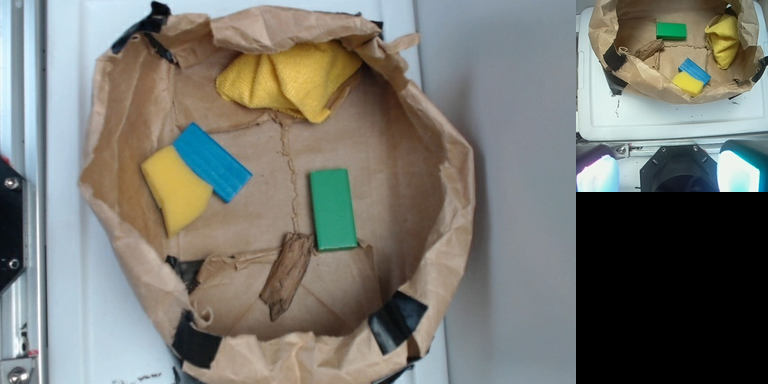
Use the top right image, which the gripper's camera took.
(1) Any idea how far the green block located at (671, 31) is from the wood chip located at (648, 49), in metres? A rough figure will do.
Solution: Best guess: 0.06 metres.
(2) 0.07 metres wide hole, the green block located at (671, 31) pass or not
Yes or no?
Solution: yes
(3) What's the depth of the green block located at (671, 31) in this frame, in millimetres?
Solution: That's 277 millimetres.
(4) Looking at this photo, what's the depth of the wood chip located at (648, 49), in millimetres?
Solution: Roughly 274 millimetres from the viewpoint.
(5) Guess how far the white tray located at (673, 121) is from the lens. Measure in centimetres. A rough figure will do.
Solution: Depth: 28 centimetres.
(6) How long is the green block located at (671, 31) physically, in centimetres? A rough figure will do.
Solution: Probably 6 centimetres.
